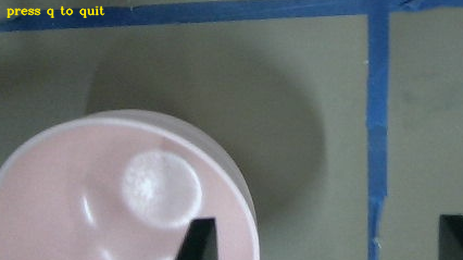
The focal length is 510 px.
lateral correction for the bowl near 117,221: 10 centimeters left.
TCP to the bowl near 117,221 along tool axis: 10 centimeters.
